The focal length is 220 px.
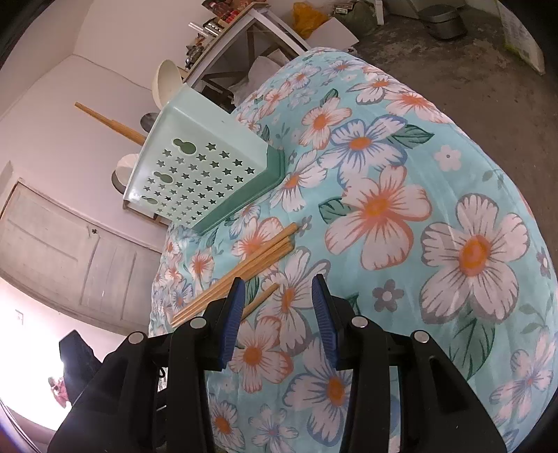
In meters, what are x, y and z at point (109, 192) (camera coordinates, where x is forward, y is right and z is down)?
(1.452, -1.473, -0.338)

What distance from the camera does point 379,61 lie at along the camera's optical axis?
2.986ft

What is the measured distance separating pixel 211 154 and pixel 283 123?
111 millimetres

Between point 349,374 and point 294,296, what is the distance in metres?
0.07

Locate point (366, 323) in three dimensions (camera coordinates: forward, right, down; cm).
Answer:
(7.1, 3.4, 3.5)

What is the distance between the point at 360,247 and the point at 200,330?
0.328 feet

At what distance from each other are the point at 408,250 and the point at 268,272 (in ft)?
0.37

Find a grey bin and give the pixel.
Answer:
(443, 21)

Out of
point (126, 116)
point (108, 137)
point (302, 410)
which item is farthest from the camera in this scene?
point (126, 116)

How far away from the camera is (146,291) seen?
1.64 meters

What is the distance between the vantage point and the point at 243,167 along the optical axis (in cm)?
21.5

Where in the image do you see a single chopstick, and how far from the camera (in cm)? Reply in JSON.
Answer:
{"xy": [266, 294], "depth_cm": 16.8}

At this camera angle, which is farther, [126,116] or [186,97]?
[126,116]

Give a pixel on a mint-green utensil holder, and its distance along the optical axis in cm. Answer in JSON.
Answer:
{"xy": [195, 174], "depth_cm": 22.0}

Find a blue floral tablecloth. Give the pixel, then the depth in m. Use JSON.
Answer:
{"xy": [435, 156], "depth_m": 0.101}

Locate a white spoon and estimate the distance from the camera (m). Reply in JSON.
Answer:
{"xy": [167, 80], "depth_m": 0.138}

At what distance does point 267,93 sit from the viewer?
0.32m

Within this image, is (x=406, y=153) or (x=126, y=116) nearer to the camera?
(x=406, y=153)

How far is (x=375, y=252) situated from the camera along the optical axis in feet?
0.38

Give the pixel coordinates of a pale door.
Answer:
(70,251)

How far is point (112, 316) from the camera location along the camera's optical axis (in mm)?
1313

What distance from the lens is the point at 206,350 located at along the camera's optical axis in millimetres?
66

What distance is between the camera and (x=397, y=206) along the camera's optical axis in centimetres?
11.4
